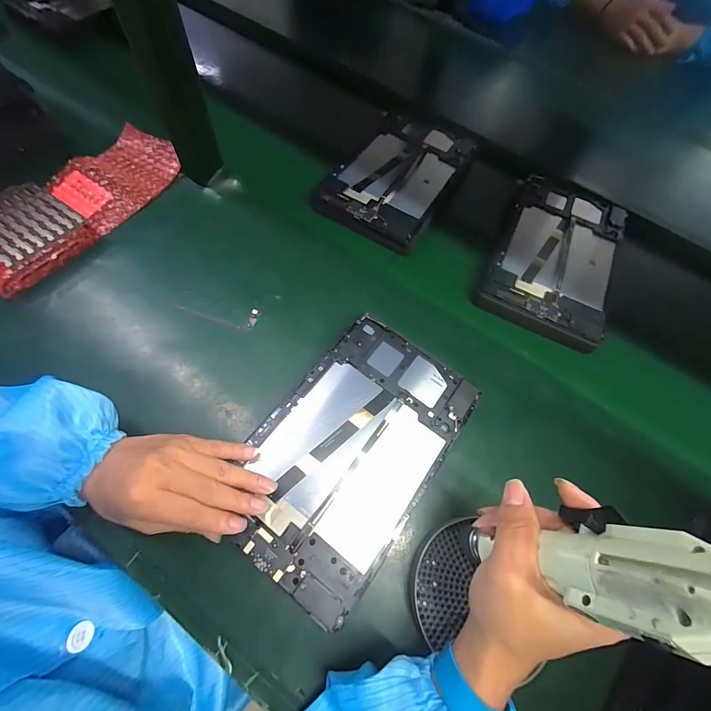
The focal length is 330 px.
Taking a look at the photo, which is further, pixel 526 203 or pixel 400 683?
pixel 526 203

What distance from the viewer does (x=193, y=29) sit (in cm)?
65.3

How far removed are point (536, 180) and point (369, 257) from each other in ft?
0.911

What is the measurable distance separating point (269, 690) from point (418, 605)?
127 millimetres

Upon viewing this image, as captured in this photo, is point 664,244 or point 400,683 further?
point 664,244

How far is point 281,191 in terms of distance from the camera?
455mm

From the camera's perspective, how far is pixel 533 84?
726mm

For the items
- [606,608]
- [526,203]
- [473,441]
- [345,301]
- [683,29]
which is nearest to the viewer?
[606,608]

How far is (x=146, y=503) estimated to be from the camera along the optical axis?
23.1 centimetres

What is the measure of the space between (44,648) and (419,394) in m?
0.346

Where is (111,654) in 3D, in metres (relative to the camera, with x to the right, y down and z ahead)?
(-0.202, 0.248, 0.277)

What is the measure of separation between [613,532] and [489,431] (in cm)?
17.4

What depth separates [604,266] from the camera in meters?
0.432

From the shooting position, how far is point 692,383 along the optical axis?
1.322 feet

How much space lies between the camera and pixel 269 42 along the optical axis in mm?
637

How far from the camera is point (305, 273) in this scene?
0.408 meters

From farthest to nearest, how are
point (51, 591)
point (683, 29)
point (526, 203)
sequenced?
point (683, 29) → point (526, 203) → point (51, 591)

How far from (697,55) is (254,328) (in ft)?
3.464

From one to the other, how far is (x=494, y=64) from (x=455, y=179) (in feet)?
1.498

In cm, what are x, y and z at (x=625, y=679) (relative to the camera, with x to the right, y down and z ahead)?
(20.7, 24.7, 25.6)

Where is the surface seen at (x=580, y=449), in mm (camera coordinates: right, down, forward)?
(229, 95, 341)

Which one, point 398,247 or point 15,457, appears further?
point 398,247

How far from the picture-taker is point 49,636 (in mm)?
245
